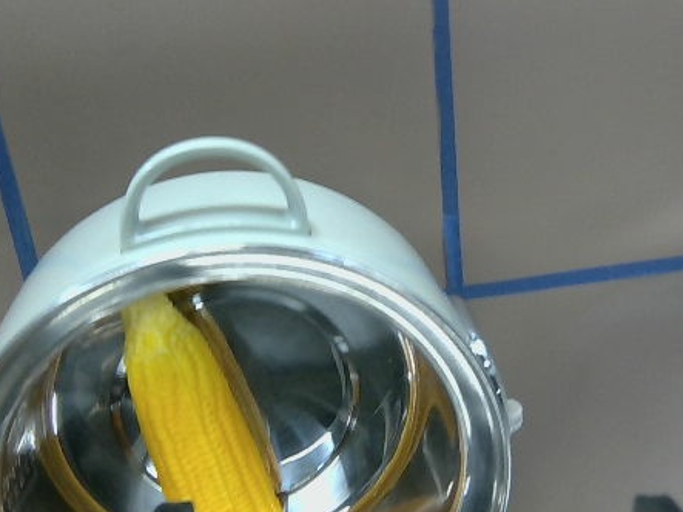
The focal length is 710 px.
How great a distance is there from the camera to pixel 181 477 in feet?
1.099

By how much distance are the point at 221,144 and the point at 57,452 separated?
0.180 m

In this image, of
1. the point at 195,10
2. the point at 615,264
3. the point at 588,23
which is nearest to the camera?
the point at 195,10

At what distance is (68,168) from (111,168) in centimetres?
2.1

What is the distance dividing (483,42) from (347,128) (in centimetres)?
8.5

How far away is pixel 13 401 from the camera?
277 mm

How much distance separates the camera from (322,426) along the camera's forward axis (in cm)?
40.1

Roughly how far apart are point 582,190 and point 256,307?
20.1 cm

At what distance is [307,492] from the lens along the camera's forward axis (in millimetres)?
405

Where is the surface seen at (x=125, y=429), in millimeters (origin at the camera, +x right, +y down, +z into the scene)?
(-115, 92, 382)

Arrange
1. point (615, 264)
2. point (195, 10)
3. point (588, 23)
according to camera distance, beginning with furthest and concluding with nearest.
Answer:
point (615, 264)
point (588, 23)
point (195, 10)

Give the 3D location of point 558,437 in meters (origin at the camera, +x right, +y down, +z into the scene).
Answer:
(0.144, 0.120, 0.469)

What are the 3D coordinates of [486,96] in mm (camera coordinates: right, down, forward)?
(79, -87, 389)

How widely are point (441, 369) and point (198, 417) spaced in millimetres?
117

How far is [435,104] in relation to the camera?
1.266 ft

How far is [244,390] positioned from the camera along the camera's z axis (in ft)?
1.218

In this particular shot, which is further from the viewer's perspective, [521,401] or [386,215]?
[521,401]

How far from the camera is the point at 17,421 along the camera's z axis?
29.8 cm

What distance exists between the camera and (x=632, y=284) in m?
0.440

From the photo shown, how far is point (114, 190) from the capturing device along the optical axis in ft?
1.237

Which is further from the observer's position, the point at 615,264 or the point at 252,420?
the point at 615,264

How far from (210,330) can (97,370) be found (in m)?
0.066
